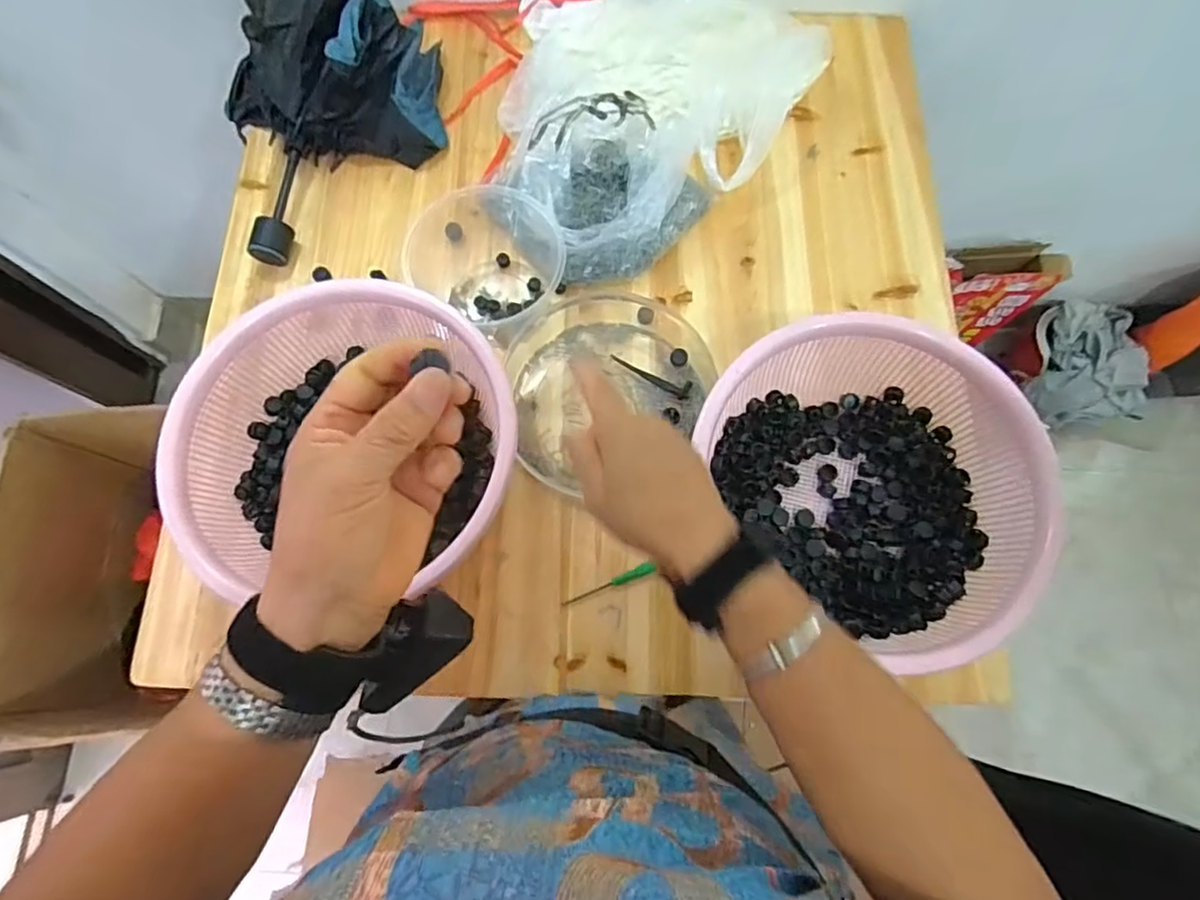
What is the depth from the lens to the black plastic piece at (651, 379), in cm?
60.5
